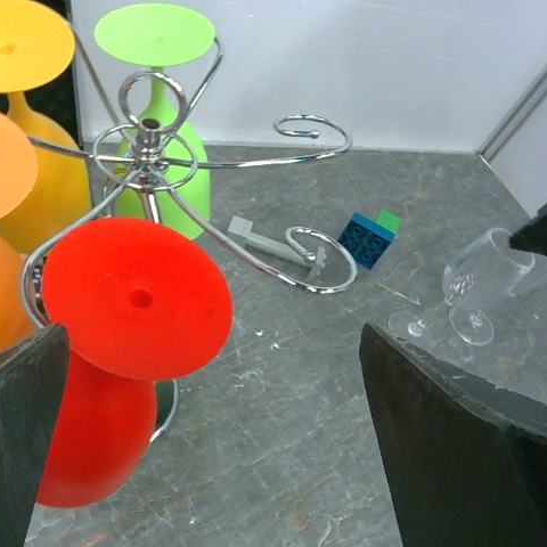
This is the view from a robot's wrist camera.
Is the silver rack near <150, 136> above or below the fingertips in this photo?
Above
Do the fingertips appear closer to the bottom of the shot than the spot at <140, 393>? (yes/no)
No
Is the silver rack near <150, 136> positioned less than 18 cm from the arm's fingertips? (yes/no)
Yes
